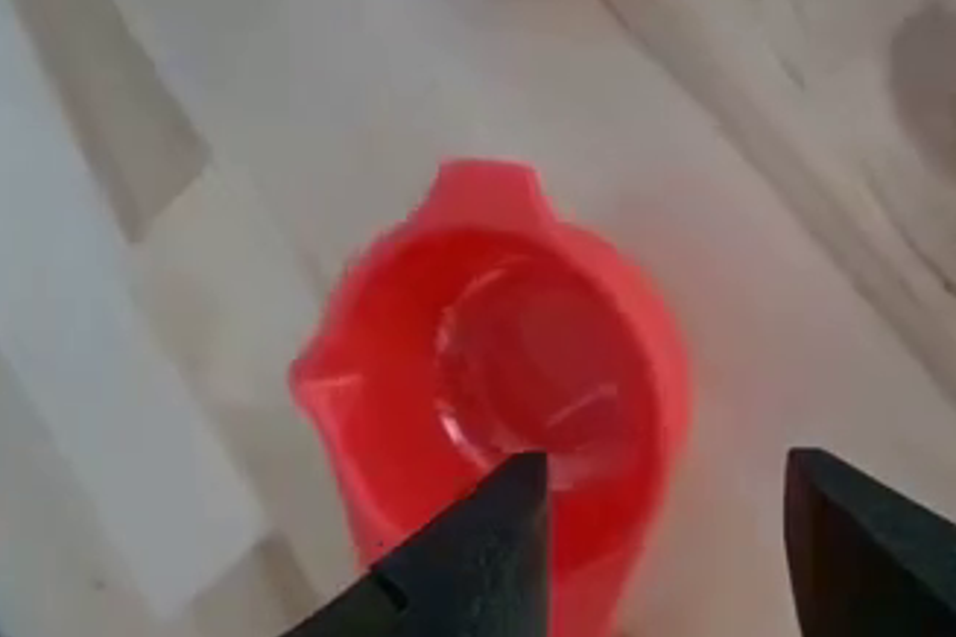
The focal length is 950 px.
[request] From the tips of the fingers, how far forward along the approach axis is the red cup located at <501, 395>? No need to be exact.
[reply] Approximately 5 centimeters.
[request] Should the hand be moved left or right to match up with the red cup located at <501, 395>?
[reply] I'd say left.
